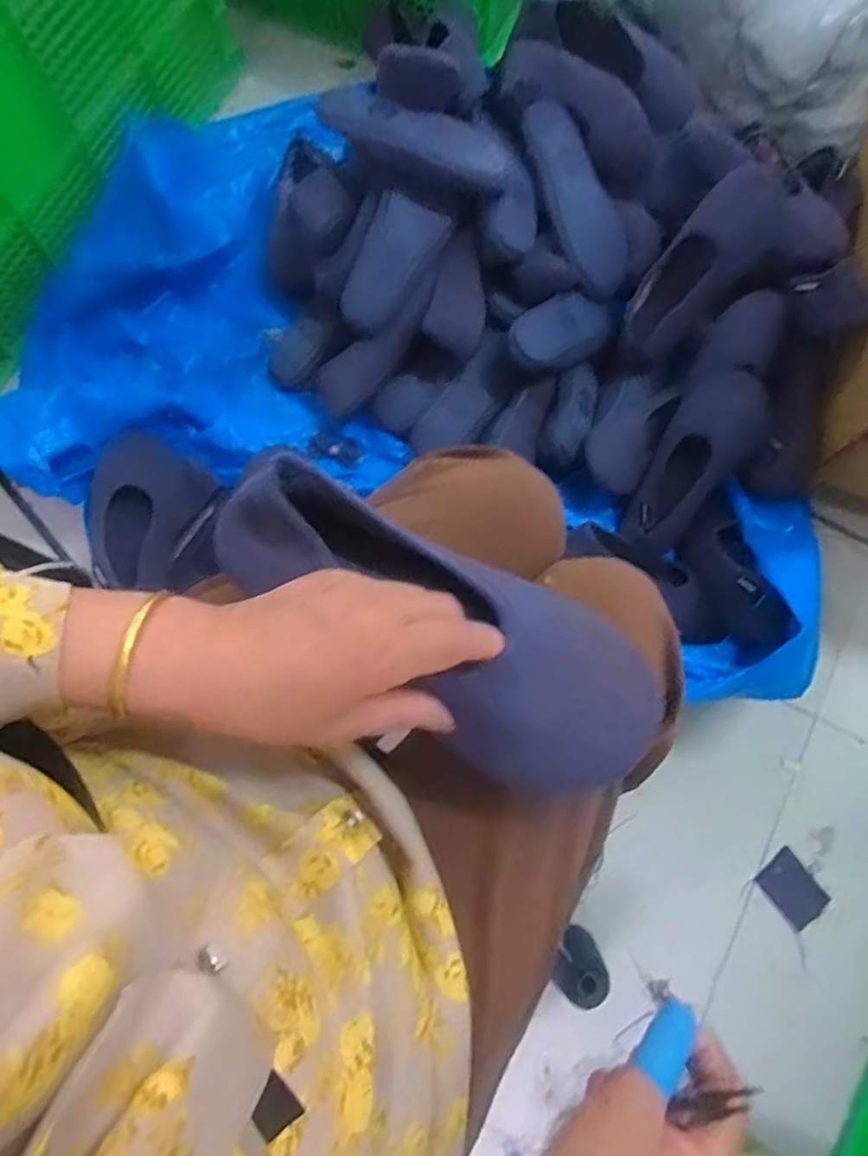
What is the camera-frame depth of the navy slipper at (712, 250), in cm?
84.4
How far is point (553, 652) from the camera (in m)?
0.316
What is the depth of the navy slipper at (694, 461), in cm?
84.3
